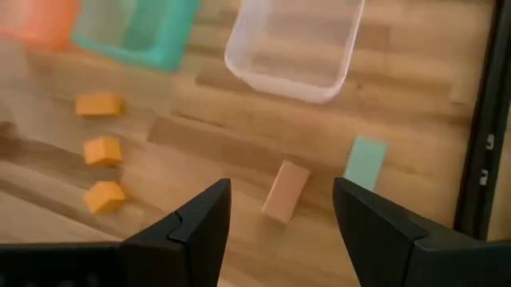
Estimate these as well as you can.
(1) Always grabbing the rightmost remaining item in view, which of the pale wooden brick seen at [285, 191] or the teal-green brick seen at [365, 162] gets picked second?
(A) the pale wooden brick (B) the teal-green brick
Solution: A
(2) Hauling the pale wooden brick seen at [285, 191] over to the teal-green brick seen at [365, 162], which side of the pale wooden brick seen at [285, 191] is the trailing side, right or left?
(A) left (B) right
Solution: A
